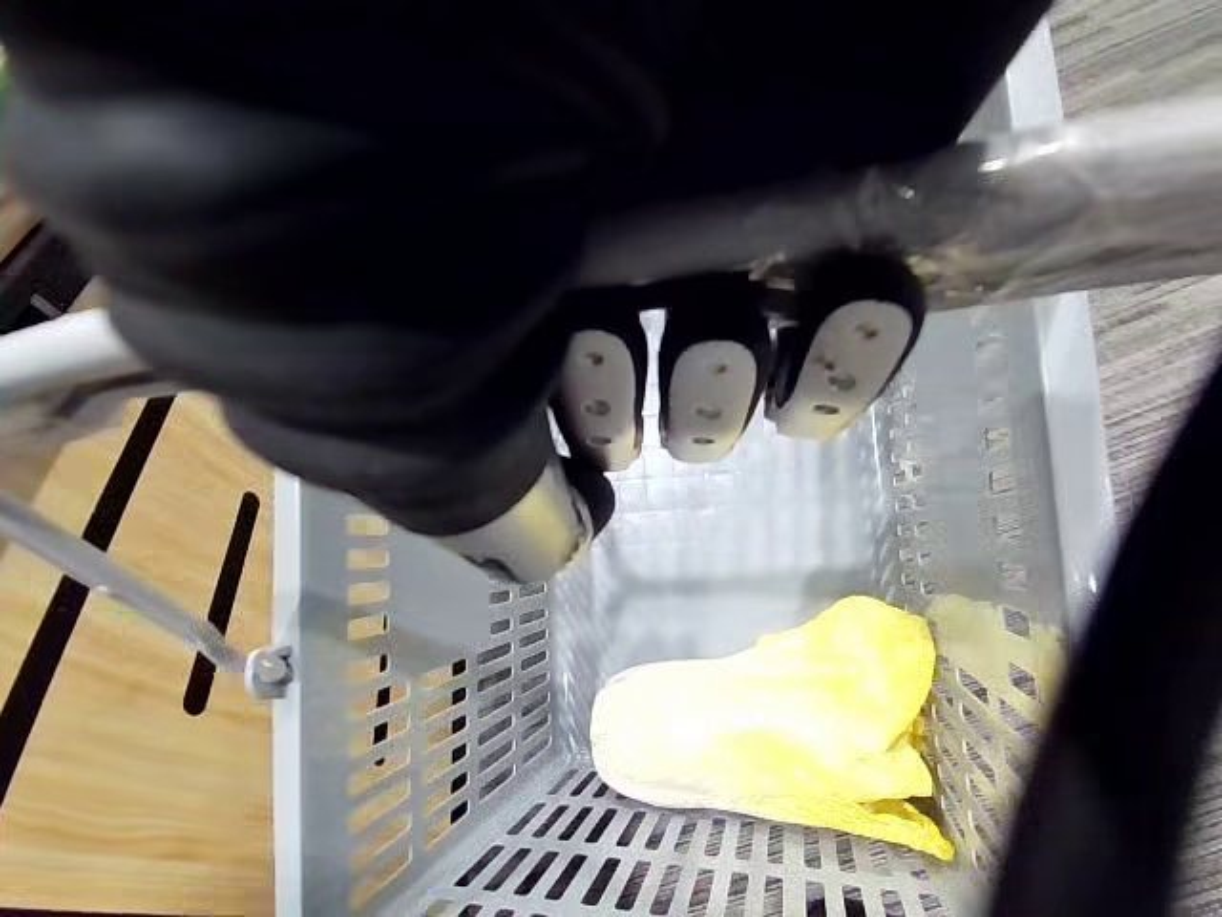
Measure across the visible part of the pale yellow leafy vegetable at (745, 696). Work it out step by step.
Actual size ~ 15.0 cm
Opposite edges: (619, 672), (919, 731)
Size in pixels = sqrt((919 - 619)**2 + (731 - 672)**2) = 306 px
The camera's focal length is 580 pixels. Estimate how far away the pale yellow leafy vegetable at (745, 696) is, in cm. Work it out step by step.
Distance from the camera = focal length * actual size / size in pixels = 580 * 15.0 / 306 = 28.4 cm
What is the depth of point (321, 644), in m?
0.218
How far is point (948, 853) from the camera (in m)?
0.212
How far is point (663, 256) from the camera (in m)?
0.072
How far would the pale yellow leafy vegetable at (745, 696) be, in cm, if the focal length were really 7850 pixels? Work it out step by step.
Distance from the camera = focal length * actual size / size in pixels = 7850 * 15.0 / 306 = 384.8 cm
